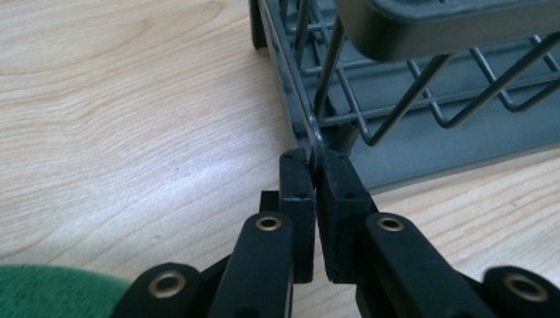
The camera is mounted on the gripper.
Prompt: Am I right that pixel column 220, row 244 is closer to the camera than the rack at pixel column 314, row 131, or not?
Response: no

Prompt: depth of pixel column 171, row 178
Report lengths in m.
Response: Somewhere near 0.136 m.

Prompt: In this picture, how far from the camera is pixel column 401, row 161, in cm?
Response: Close to 12.9 cm.

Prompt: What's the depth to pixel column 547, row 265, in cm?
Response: Close to 13.2 cm.

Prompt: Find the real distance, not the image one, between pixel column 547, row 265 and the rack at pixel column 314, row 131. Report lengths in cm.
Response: I get 12.8 cm.

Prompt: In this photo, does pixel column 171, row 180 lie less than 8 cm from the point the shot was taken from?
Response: no

